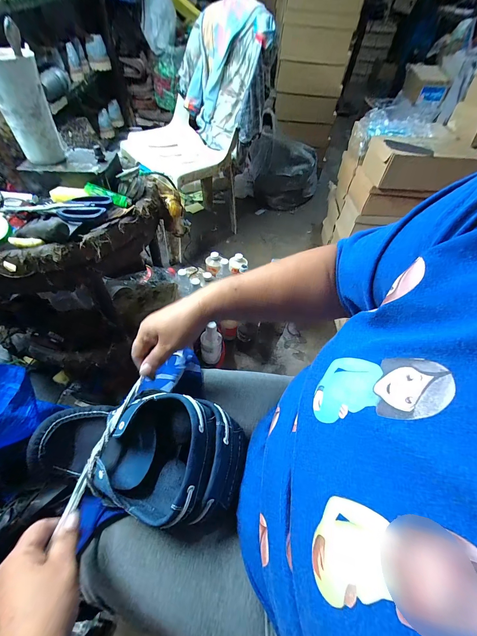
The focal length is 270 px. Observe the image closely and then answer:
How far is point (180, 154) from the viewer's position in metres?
1.102

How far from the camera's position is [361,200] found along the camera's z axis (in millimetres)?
1023

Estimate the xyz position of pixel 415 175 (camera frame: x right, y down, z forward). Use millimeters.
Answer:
(568, -455, 904)

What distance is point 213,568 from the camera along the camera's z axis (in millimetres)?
270

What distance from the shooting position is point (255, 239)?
1323mm

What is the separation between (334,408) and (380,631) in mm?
110

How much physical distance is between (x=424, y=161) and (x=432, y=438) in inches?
39.50

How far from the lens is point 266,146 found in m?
1.467

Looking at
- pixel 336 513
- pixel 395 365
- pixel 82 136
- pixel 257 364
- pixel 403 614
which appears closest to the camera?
pixel 403 614

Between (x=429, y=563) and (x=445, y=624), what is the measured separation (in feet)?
0.066

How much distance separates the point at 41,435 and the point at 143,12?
1.796 metres

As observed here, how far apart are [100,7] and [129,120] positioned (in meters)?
0.402

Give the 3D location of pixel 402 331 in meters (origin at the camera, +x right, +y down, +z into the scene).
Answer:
(0.116, 0.010, 0.193)

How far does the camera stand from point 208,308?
327 mm

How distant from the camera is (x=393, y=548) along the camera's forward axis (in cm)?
13.5

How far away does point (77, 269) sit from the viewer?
419 millimetres

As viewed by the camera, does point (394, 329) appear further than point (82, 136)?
No

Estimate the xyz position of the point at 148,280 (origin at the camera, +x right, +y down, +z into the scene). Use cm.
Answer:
(-24.5, -9.8, 71.6)

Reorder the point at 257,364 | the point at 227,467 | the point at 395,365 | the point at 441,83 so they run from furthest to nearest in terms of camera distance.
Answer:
the point at 441,83
the point at 257,364
the point at 227,467
the point at 395,365

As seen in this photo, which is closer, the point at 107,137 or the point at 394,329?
the point at 394,329

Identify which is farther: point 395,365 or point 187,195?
point 187,195

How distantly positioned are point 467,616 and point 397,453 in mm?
66

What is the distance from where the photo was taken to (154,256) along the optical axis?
727 mm
